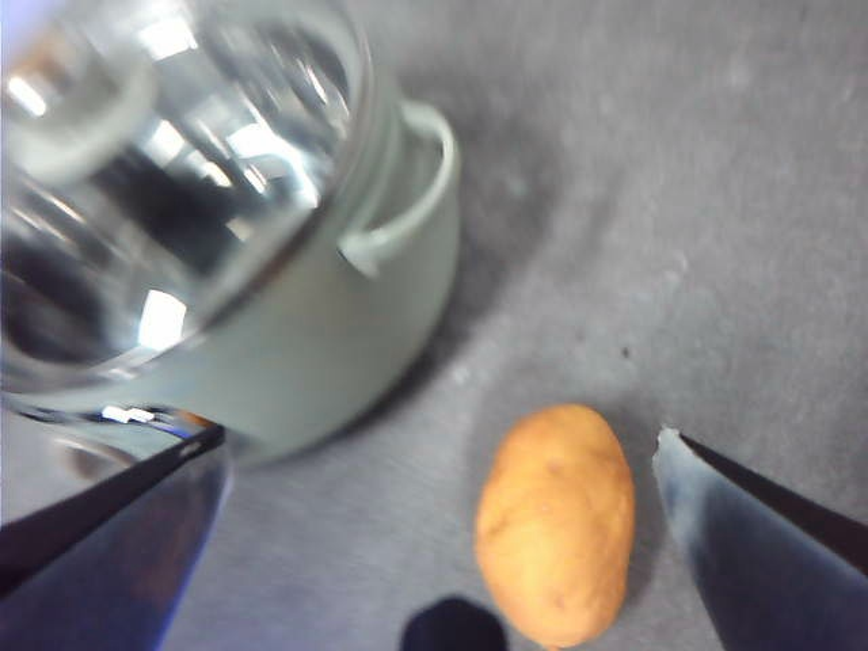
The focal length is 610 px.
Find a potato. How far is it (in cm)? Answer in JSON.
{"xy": [556, 505], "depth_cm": 23.8}
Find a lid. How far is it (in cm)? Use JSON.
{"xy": [143, 95], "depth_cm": 24.7}
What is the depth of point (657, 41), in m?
0.390
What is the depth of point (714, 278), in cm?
31.1
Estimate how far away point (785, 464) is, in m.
0.266
